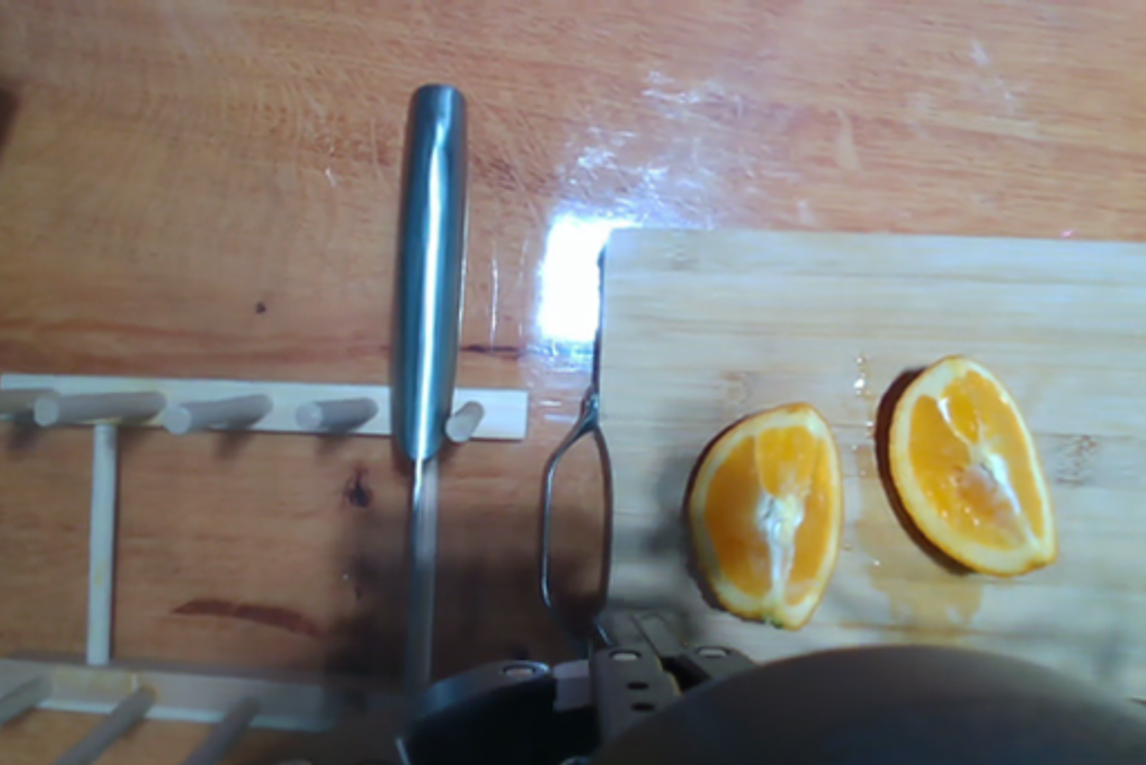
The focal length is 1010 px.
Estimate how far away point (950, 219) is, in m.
0.399
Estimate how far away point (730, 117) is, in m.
0.404
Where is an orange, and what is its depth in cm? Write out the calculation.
Pixel: (765, 494)
Edges: (764, 413), (764, 621)
Size in pixels = 621 - 413 = 208 px
True size: about 7.3 cm
Depth = focal length * true size / size in pixels = 1010 * 7.3 / 208 = 35.4 cm
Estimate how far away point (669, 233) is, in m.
0.390
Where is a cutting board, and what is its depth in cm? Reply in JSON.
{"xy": [761, 320], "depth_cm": 38.7}
